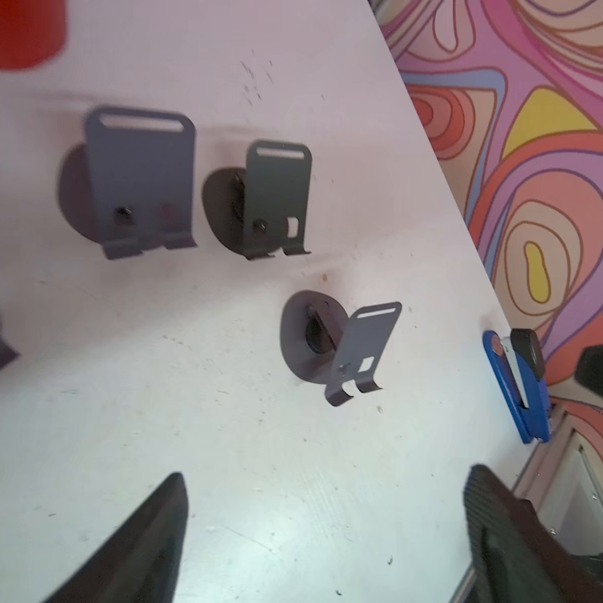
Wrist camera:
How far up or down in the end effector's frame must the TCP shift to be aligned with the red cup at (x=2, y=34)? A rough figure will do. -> 5 in up.
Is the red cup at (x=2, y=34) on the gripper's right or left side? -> Left.
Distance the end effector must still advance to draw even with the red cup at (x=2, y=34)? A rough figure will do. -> Approx. 8 in.
